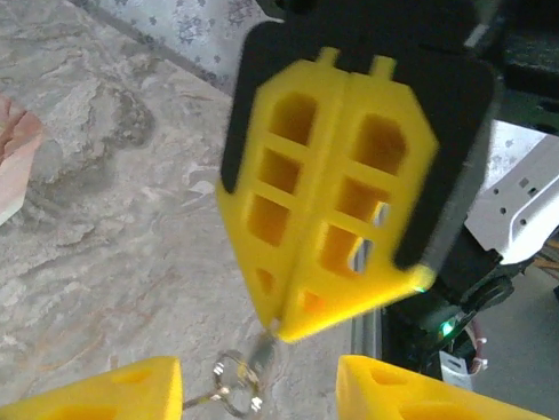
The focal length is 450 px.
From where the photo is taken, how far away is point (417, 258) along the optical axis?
0.086 metres

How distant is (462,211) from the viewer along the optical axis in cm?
9.4

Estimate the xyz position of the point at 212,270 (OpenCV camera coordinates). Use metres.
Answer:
(-0.064, 0.057, 0.422)

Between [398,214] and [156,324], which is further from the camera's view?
[156,324]

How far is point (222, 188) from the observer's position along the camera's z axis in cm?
10.7

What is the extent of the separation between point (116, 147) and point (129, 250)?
0.454 feet

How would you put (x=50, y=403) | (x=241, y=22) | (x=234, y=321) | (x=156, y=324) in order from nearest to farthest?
(x=50, y=403) < (x=156, y=324) < (x=234, y=321) < (x=241, y=22)

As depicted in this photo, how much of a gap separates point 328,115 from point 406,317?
0.445m

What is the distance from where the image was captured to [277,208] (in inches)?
4.25

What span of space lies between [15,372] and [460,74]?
1.013 ft

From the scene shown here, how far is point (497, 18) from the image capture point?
0.271 feet

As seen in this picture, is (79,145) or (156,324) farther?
(79,145)

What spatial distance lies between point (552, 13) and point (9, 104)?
1.100 feet

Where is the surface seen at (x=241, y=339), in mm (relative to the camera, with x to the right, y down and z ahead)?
(-33, 112, 386)

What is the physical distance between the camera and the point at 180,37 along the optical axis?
2.317 ft

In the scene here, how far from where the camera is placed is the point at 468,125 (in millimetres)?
78

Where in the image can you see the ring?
[238,381]

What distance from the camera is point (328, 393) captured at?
1.295 feet
